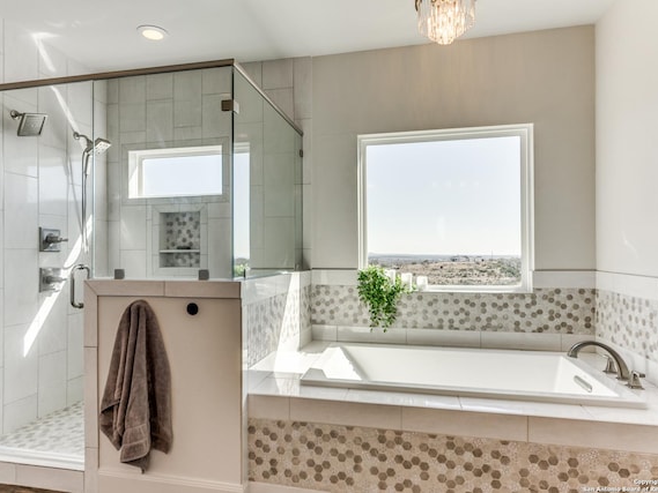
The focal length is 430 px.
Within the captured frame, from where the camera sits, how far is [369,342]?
2982 millimetres

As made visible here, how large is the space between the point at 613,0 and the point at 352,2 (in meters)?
1.46

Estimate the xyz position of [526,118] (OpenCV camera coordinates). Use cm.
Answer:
(126, -82, 280)

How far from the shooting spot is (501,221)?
288 cm

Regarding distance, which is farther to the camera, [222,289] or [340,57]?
[340,57]

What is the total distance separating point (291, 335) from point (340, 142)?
54.1 inches

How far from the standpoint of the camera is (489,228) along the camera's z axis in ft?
9.50

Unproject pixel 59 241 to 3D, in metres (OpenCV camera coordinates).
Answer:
(-1.71, -0.03, 2.64)

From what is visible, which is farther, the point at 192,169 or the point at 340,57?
the point at 340,57

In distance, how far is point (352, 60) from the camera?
3009 mm

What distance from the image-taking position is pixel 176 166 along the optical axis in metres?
1.98

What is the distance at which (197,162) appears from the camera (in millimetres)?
1969

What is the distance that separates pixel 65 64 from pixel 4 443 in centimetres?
241

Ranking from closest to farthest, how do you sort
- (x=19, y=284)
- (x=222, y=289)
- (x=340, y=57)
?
(x=222, y=289)
(x=19, y=284)
(x=340, y=57)

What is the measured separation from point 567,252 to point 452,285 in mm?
723

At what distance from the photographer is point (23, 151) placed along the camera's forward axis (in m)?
2.47

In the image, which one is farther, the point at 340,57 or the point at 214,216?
the point at 340,57

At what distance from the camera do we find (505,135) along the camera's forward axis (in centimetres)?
287

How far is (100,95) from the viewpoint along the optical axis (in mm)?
2070

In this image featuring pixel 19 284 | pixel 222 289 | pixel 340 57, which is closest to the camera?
pixel 222 289

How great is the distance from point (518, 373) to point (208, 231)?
6.66 ft

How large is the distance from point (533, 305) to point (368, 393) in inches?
55.5

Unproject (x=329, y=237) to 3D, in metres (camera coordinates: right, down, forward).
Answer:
(0.00, -0.07, 3.03)
